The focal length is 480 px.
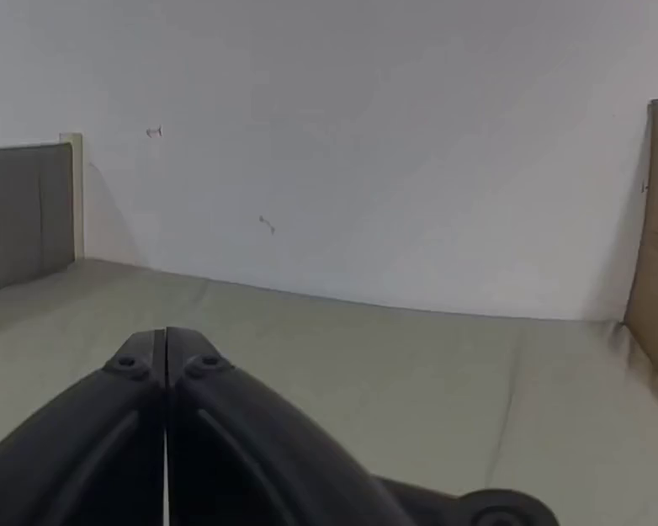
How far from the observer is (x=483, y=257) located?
112.2 cm

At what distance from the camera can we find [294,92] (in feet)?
3.59

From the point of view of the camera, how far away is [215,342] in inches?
36.25

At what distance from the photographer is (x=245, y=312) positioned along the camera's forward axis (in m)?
1.07

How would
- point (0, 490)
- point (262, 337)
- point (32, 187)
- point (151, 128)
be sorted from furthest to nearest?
1. point (151, 128)
2. point (32, 187)
3. point (262, 337)
4. point (0, 490)

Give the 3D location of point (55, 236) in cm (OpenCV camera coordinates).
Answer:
(-74.9, -5.0, 117.9)

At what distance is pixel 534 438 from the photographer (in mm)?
682

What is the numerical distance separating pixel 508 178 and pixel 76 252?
1198 millimetres

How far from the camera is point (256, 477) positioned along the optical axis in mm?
74

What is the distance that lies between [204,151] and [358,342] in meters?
0.62

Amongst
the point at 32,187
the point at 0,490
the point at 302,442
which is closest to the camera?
the point at 0,490

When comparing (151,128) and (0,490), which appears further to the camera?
(151,128)

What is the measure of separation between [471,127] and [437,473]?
0.73 meters

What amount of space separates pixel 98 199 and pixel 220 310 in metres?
0.56

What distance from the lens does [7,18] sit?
1168mm

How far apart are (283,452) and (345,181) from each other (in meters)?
1.08

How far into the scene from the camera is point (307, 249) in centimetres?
119.8

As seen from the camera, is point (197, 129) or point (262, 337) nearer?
point (262, 337)

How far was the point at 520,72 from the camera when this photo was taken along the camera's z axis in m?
0.99

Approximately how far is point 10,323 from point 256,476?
3.251 ft

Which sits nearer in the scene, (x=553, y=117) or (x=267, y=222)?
(x=553, y=117)

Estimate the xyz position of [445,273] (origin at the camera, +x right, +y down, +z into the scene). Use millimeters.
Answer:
(278, 34, 1148)

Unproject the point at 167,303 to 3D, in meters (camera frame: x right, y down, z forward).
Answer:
(-0.366, 0.102, 1.068)
